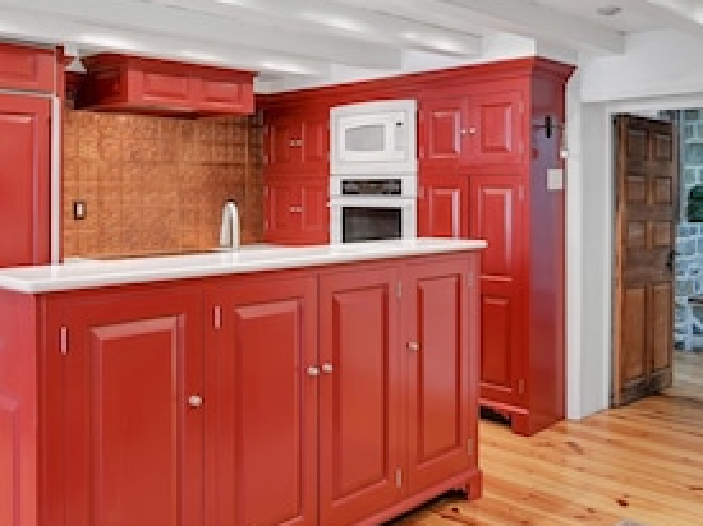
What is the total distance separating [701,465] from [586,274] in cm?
126

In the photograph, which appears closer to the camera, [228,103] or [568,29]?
[568,29]

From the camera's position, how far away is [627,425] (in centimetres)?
495

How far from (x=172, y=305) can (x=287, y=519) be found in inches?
38.5

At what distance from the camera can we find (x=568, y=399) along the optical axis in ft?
16.5

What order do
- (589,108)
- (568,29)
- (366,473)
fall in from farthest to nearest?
(589,108)
(568,29)
(366,473)

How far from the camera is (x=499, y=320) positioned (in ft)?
15.9

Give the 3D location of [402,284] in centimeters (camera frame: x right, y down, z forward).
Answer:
(21, 8, 326)

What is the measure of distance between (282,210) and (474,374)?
271 centimetres

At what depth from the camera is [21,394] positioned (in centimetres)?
210

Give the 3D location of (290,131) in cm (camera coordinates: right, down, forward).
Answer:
(-48, -103, 591)

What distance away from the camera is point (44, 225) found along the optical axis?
163 inches

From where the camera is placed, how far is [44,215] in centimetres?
414

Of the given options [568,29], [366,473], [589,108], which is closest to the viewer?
[366,473]

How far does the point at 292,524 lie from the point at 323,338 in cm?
66

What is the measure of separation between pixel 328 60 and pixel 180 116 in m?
1.36

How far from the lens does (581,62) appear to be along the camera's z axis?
478cm

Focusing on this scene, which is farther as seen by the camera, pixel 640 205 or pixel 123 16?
pixel 640 205

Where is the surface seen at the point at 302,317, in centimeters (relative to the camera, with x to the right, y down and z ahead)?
(-18, 19, 282)

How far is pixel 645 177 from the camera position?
541 cm

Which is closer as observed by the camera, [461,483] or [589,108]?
[461,483]

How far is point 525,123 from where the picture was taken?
4.52 m

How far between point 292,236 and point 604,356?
2370 millimetres
